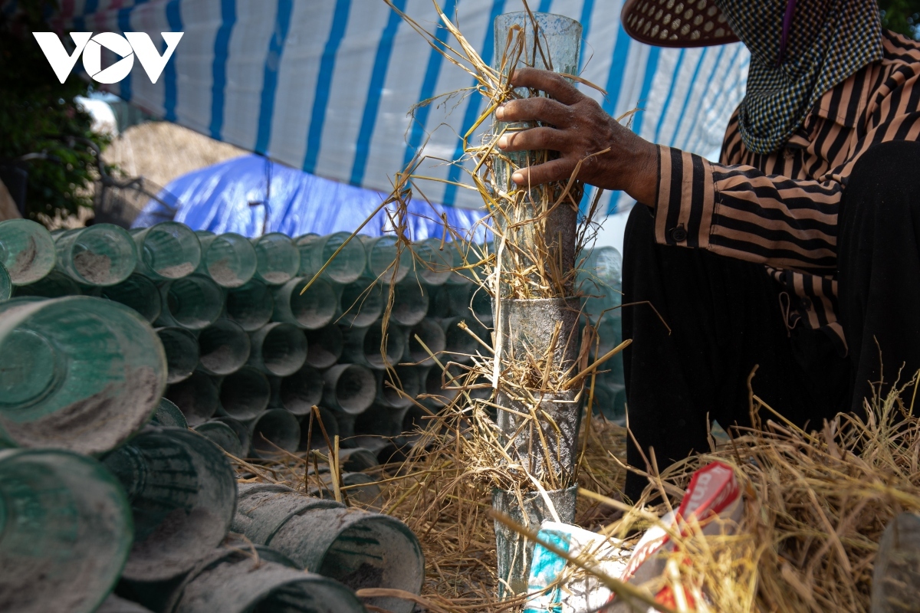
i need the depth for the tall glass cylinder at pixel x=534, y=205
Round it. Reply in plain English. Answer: The z-distance from the camera to the tall glass cylinder at pixel x=534, y=205 is 98 centimetres.
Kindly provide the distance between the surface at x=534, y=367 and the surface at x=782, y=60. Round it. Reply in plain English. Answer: The direct distance between the surface at x=534, y=367 and the surface at x=782, y=60 works out to 60 centimetres.
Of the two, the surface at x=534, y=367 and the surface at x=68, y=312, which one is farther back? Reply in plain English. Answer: Of the two, the surface at x=534, y=367 and the surface at x=68, y=312, the farther is the surface at x=534, y=367.
